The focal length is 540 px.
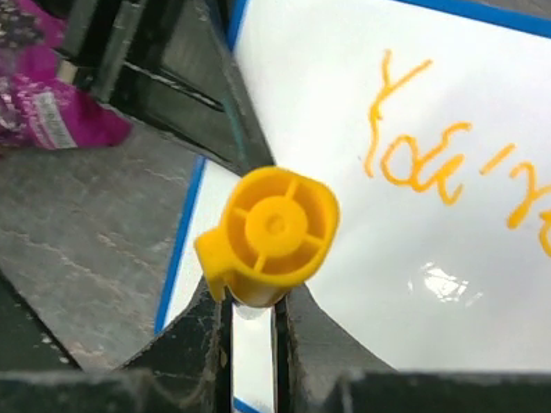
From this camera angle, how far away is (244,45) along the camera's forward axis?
0.247 meters

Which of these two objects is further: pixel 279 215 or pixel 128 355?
pixel 128 355

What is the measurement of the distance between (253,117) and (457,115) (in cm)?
8.8

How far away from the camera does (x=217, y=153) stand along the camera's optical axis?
0.826 ft

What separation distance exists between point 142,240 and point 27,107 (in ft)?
0.381

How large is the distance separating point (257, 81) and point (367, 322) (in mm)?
119

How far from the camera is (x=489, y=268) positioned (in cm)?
21.4

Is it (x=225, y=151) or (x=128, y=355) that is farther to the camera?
(x=128, y=355)

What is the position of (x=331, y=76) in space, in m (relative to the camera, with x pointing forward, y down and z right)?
(0.232, -0.055, 0.023)

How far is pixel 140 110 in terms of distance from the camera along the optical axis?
0.838ft

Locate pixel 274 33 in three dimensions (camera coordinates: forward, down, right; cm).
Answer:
(24.1, -7.6, -0.1)

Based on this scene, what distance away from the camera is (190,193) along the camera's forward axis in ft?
0.887

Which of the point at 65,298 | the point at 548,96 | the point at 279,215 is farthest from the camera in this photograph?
the point at 65,298

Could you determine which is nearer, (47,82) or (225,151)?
(225,151)

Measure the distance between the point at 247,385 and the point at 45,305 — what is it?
15.9cm

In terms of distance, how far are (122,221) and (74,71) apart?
15.1 cm

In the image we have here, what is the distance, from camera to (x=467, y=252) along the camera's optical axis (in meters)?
0.217

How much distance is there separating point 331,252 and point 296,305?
13.2 centimetres

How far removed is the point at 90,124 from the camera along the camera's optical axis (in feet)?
1.195

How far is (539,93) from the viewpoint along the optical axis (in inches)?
7.85

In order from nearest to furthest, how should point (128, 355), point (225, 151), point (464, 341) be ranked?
point (464, 341), point (225, 151), point (128, 355)

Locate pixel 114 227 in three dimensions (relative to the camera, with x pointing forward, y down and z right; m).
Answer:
(0.363, 0.015, -0.109)

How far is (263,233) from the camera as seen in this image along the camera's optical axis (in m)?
0.069
